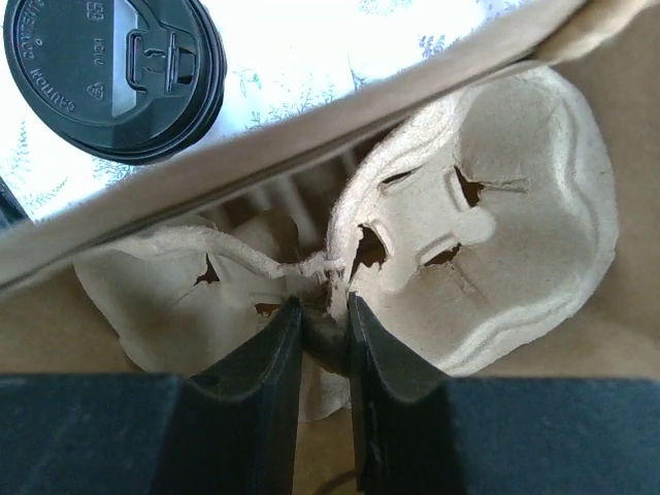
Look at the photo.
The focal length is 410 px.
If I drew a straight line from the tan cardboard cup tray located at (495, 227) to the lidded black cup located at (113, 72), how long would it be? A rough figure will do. 186 mm
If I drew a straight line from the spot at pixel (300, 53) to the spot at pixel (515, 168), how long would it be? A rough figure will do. 170 mm
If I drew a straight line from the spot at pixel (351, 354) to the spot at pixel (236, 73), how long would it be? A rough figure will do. 223 mm
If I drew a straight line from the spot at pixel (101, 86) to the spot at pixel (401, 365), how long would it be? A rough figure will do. 171 mm
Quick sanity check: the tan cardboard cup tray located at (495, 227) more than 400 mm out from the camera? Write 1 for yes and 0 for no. 0
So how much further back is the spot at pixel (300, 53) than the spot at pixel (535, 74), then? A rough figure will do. 107 mm
